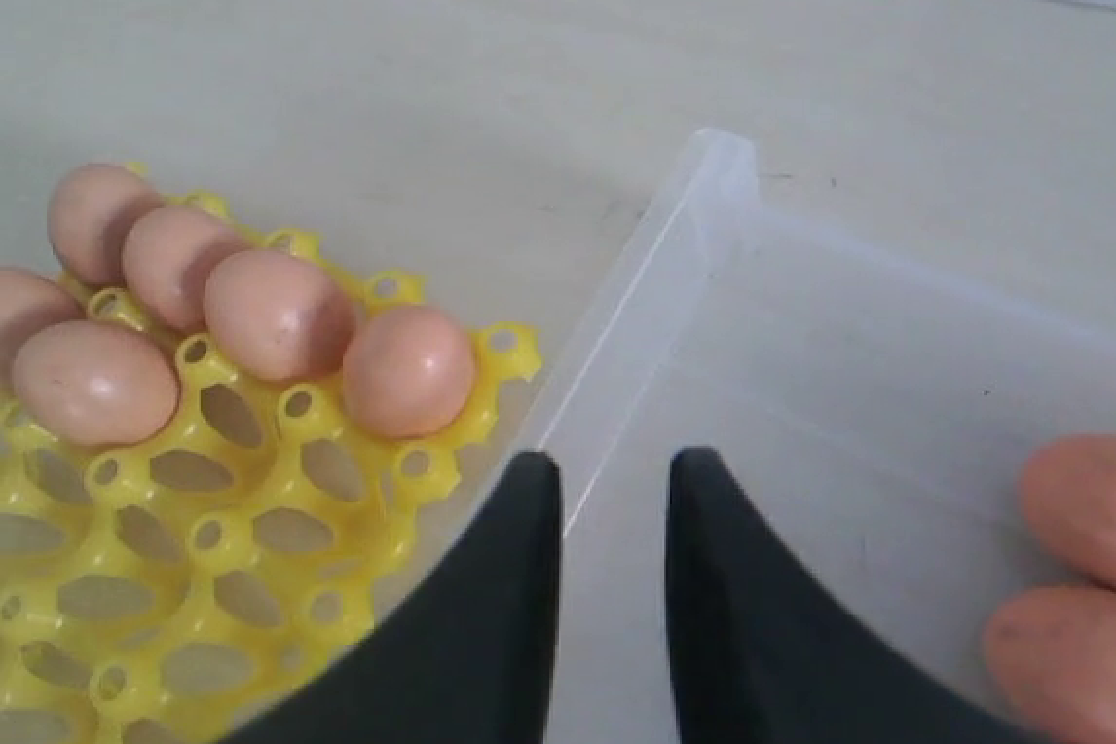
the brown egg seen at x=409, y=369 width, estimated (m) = 0.043
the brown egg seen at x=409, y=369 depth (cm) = 30.9
